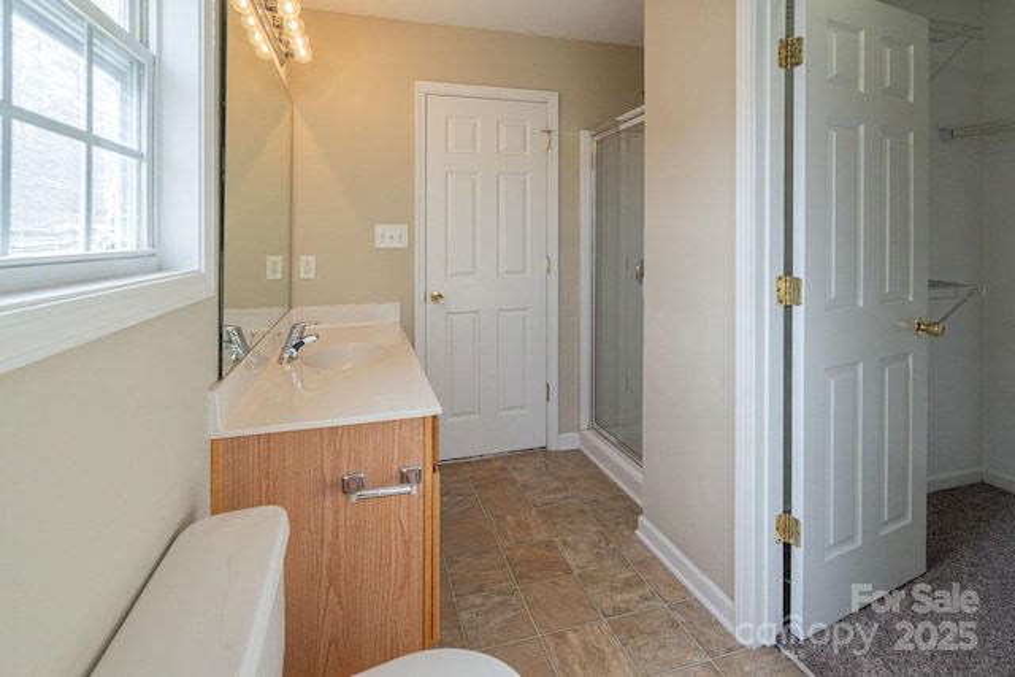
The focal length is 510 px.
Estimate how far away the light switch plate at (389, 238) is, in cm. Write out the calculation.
Edges: (373, 236), (408, 236)
Physical span: about 18.7 cm
Span in the image = 408 - 373 = 35 px
Distance = focal length * physical span / span in the image = 510 * 18.7 / 35 = 272.5 cm
